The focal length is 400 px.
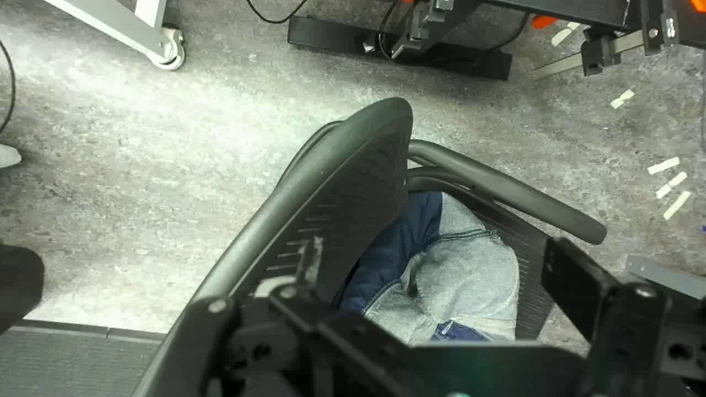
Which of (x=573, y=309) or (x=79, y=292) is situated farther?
(x=79, y=292)

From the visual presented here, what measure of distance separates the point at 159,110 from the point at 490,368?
4.225 feet

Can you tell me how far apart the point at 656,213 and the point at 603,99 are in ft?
1.366

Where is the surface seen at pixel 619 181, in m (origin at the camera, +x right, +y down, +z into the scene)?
(0.844, -0.059, 1.292)

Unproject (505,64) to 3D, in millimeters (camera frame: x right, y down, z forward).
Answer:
(443, -397, 1188)

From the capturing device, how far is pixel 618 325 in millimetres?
92

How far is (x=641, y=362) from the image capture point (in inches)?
3.16

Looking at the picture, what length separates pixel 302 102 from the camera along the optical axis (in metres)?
1.212

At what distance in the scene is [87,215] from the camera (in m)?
1.213

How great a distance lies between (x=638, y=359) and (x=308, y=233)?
22.4cm

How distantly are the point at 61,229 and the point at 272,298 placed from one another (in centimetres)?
139.1

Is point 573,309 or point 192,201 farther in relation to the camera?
point 192,201

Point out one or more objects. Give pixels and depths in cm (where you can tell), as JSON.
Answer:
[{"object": "backrest", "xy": [309, 178], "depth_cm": 25.7}, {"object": "armrest", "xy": [519, 189], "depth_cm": 54.9}, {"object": "chair", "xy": [359, 225]}, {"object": "coat", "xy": [463, 270], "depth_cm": 63.1}]

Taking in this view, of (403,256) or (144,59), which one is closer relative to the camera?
(403,256)

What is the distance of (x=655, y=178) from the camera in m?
1.303

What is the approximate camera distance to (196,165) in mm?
1217

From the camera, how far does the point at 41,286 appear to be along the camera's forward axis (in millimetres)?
1221

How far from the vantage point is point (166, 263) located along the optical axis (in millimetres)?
1252
